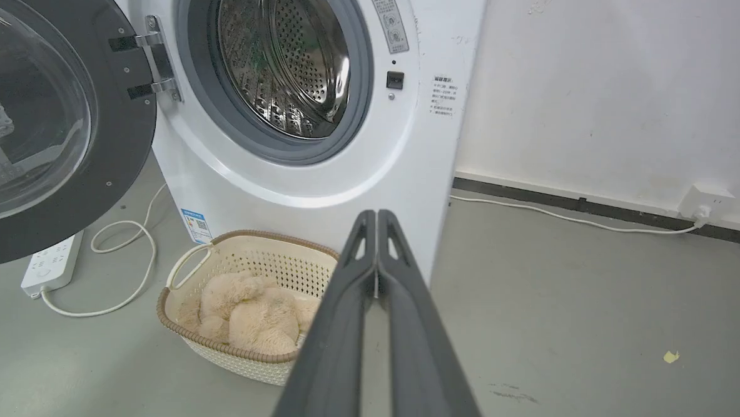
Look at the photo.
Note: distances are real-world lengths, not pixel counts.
Q: how far away is the spot at (189, 316) from the spot at (228, 369)
Round it.
A: roughly 12 cm
Q: what is distance of the spot at (600, 92) to the camera
Round it.
A: The spot at (600, 92) sits about 75 cm away.
Q: How far is the spot at (157, 386) located from the spot at (543, 366)? Round it.
A: Around 71 cm, point to point.
Q: Which of the spot at (189, 316) and the spot at (178, 216) is the camera farther from?
A: It would be the spot at (178, 216).
Q: Give me the depth of the spot at (157, 386). Round it.
A: Somewhere near 54 cm.
Q: Give me the depth of the spot at (543, 366). Round it.
A: The spot at (543, 366) sits about 58 cm away.
